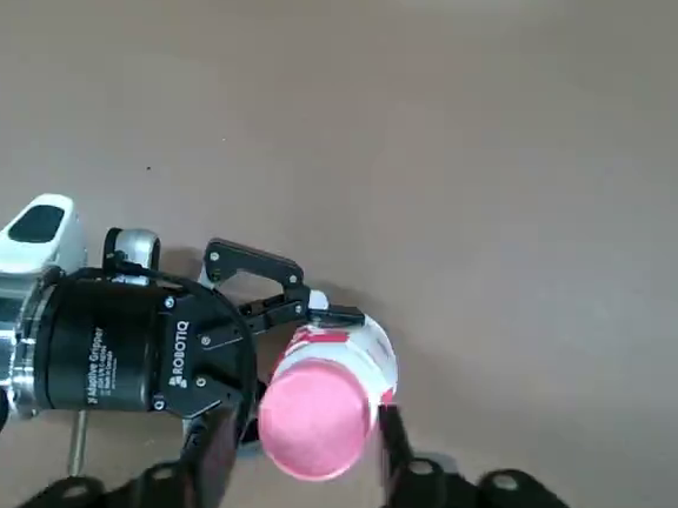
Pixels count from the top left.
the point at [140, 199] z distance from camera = 38 cm
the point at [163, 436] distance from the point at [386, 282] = 22 cm
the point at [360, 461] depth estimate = 35 cm
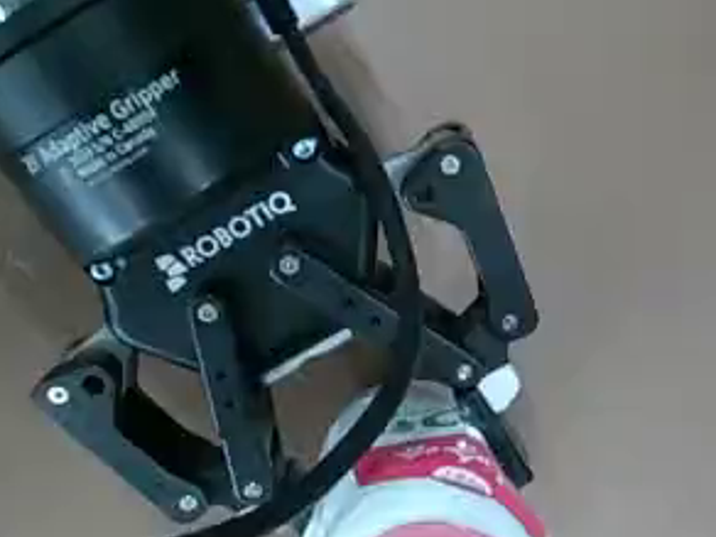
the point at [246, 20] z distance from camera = 23 cm
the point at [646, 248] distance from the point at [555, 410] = 7 cm
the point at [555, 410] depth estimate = 35 cm
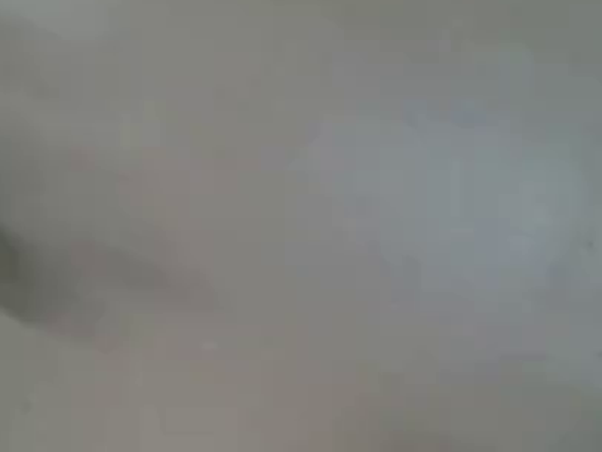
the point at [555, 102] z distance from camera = 51 cm
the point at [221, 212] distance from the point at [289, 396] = 18 cm
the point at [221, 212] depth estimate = 49 cm
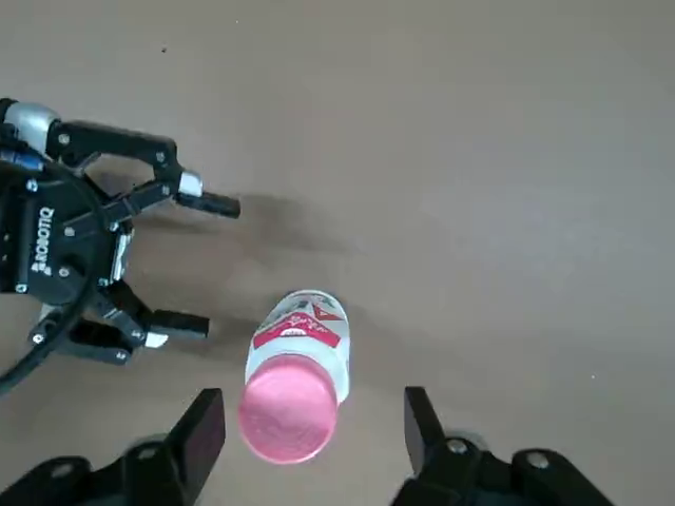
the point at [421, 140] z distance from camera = 36 cm
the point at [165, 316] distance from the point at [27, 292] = 7 cm
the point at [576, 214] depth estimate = 37 cm
